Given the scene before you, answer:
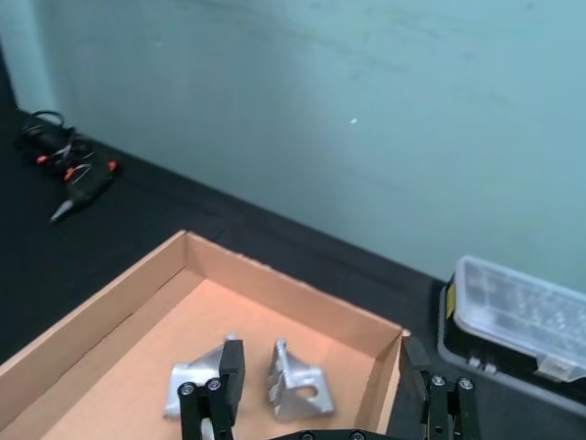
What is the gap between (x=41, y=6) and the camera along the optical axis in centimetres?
80.6

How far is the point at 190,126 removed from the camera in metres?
0.788

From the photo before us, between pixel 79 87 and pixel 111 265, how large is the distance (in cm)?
71.5

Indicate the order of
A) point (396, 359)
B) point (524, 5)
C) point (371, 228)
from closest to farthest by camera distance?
point (396, 359), point (524, 5), point (371, 228)

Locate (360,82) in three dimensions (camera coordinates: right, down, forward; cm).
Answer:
(10.7, -21.6, 60.5)

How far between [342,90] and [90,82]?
1.914ft

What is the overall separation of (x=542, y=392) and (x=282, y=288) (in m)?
0.218

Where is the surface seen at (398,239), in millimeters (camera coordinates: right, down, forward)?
(192, 35, 710)

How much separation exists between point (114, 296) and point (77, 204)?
0.157 m

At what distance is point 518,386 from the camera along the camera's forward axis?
0.994ft

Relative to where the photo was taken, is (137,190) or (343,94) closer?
(137,190)

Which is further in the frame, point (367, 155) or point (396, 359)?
point (367, 155)

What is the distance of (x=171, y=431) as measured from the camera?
23.2 centimetres

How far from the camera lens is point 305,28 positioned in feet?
1.976

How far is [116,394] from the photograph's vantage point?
0.244 meters

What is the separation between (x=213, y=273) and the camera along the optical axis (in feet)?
1.098

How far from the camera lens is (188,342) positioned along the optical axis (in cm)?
28.4
